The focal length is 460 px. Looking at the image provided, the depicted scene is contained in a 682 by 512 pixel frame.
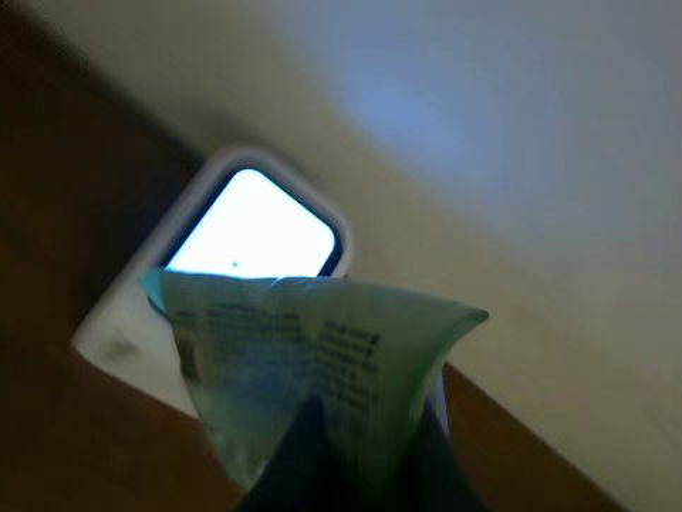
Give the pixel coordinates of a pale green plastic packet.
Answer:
[320, 361]

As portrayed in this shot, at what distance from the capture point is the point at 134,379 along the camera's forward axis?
23.1 cm

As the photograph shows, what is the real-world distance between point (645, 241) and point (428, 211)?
0.374ft

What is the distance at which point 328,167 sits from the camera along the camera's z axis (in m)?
0.277

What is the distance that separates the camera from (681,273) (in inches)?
9.13

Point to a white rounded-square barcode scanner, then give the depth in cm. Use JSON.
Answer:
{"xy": [249, 233], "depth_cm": 23.4}

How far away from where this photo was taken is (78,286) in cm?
25.6

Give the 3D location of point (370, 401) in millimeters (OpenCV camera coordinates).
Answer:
(5, 25, 80)

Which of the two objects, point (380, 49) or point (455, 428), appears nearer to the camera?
point (380, 49)

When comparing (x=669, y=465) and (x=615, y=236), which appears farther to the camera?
(x=669, y=465)

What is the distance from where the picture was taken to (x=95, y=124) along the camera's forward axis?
0.943 ft

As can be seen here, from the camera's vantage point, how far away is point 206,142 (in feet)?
0.999

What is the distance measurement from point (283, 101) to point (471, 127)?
0.103 metres

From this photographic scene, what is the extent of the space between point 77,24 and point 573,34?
0.269m

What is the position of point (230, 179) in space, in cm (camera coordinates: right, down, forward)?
(-5.4, -3.8, 23.1)

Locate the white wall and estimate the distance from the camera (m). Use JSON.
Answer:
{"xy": [590, 169], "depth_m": 0.211}

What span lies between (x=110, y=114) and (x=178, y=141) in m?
0.043

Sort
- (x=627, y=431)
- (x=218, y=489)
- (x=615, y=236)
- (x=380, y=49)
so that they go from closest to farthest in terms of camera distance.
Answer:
(x=380, y=49)
(x=615, y=236)
(x=218, y=489)
(x=627, y=431)

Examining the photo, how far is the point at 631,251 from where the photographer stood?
9.25 inches

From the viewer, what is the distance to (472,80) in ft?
0.669
